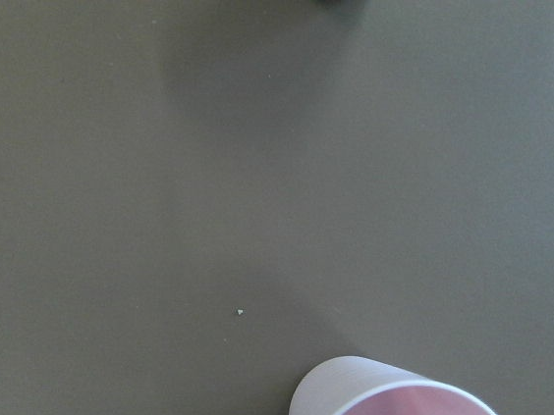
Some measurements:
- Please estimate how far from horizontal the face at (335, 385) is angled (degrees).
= 90
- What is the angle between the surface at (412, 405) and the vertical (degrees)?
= 36
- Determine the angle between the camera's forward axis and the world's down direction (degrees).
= 9
